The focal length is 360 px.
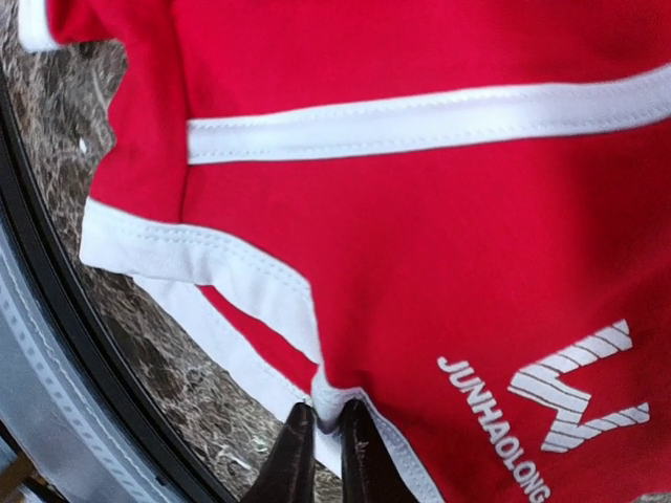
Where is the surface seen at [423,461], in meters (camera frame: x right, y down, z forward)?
(0.028, 0.061, 0.090)

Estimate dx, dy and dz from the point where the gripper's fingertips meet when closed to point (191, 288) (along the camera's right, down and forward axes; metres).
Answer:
(-0.038, -0.041, 0.002)

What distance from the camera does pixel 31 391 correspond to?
0.649 feet

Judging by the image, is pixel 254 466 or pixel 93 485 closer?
pixel 254 466

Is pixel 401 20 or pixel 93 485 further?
pixel 93 485

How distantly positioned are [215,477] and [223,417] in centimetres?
5.2

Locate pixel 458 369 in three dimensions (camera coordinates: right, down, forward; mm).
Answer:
(30, 26, 74)

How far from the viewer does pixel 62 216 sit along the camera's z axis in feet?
0.370

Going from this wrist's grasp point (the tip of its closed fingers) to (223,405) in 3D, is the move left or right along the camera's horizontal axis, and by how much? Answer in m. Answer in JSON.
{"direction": "left", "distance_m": 0.036}

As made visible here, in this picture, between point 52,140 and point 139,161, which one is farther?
point 52,140

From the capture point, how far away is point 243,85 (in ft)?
0.222

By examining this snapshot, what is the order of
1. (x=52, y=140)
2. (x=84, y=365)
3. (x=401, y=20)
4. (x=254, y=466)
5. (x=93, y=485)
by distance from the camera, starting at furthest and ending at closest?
1. (x=93, y=485)
2. (x=84, y=365)
3. (x=254, y=466)
4. (x=52, y=140)
5. (x=401, y=20)

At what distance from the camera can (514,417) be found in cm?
7.4

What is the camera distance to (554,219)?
2.21 inches

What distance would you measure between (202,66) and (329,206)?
0.042 meters

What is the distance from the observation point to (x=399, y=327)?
0.247ft

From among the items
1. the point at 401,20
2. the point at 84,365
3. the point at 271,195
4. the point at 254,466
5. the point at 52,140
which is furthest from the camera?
the point at 84,365

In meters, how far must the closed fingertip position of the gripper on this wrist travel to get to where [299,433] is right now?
0.017

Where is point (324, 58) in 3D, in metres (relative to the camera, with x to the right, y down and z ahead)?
(0.000, -0.036, 0.061)

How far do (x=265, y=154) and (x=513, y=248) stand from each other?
0.171 ft

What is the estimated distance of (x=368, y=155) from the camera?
0.064 meters

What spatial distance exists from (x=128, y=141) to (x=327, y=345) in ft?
0.224

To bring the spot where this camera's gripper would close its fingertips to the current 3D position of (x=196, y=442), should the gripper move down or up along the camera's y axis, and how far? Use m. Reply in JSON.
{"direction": "down", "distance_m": 0.030}

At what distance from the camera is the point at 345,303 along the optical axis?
7.6 centimetres

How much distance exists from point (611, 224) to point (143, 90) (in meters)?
0.102

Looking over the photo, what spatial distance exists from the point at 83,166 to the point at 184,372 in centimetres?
8.0

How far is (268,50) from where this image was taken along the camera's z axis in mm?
63
